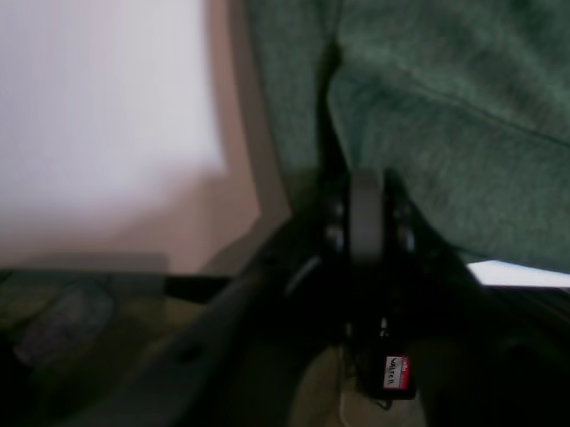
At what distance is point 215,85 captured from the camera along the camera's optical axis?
0.406 feet

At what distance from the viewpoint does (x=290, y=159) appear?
123mm

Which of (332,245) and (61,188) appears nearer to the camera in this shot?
(332,245)

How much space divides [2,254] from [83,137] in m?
0.041

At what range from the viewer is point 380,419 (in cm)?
93.2

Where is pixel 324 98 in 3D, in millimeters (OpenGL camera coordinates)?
(12, 33, -120)

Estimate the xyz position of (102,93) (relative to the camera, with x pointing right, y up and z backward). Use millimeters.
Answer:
(-49, 33, -126)

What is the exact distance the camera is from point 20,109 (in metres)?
0.128

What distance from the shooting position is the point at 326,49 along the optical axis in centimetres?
12.0

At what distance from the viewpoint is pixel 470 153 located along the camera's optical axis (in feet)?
0.401

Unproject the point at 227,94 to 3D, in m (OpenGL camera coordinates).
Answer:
(-0.016, 0.034, -0.124)

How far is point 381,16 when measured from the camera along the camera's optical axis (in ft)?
0.386

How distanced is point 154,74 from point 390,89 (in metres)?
0.067

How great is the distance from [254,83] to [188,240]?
50mm

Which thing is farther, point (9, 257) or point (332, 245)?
point (9, 257)

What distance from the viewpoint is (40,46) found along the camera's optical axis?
4.91 inches

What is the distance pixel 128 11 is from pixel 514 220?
0.424 feet

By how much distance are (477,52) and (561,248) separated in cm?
7.1

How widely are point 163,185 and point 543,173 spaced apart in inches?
4.68

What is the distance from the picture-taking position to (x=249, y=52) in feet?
0.399
